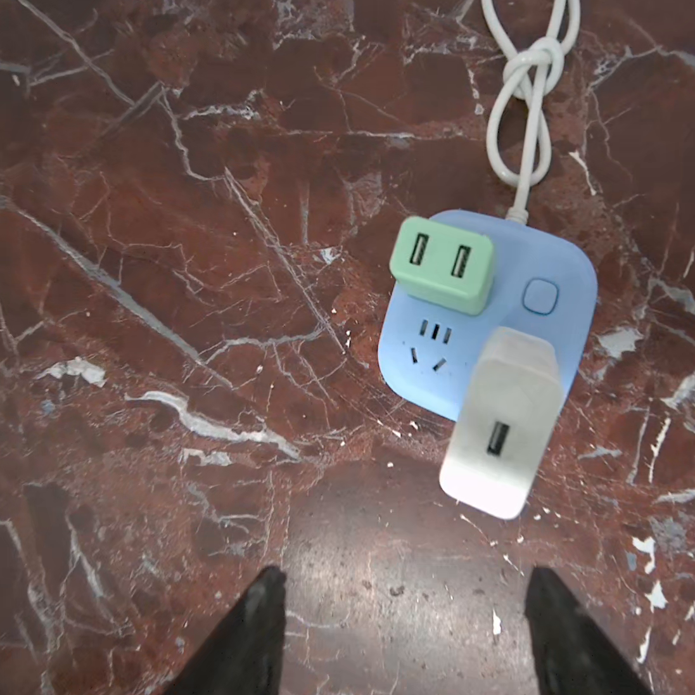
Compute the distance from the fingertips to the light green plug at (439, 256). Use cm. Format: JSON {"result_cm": 11.9}
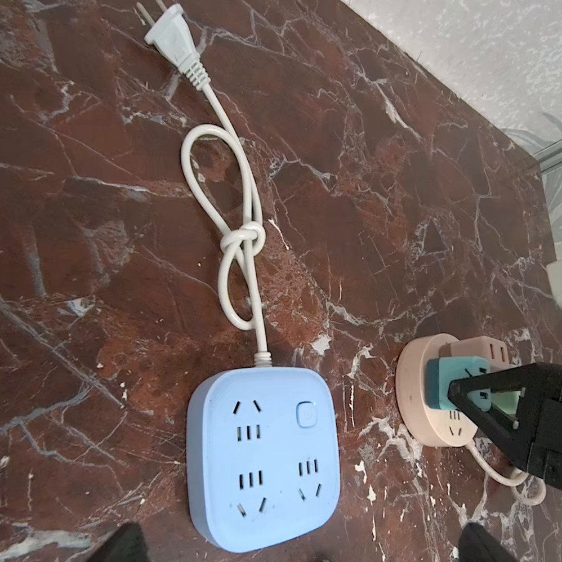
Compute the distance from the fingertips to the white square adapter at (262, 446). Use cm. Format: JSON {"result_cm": 13.9}
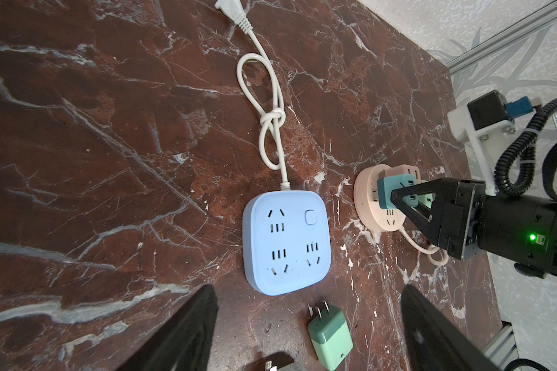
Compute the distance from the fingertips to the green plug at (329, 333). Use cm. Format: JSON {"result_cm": 19.4}
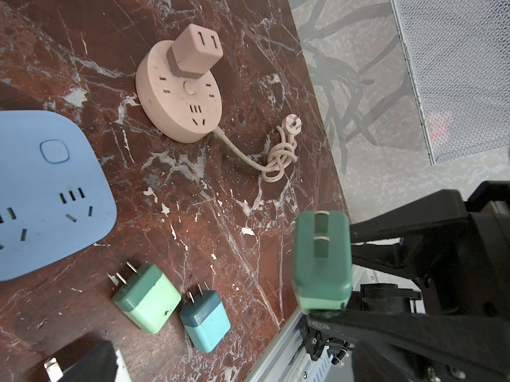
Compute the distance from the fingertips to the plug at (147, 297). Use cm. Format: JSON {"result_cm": 14.1}
